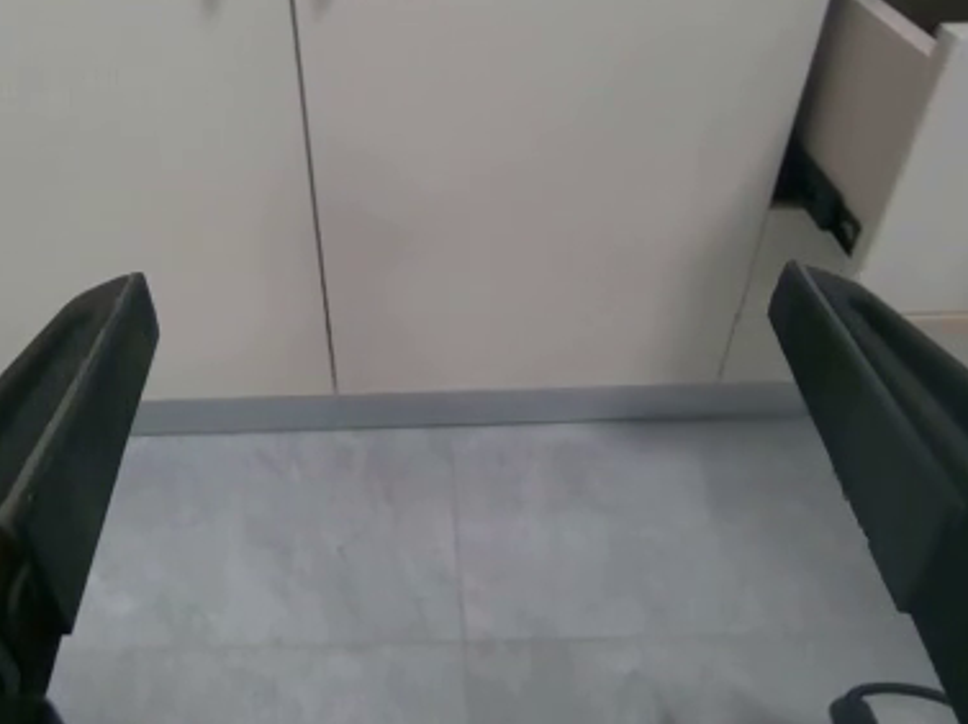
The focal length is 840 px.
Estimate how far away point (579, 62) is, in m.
0.661
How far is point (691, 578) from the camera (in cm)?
85.1
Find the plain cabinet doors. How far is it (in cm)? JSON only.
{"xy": [537, 119], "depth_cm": 69.2}
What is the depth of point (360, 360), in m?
0.873
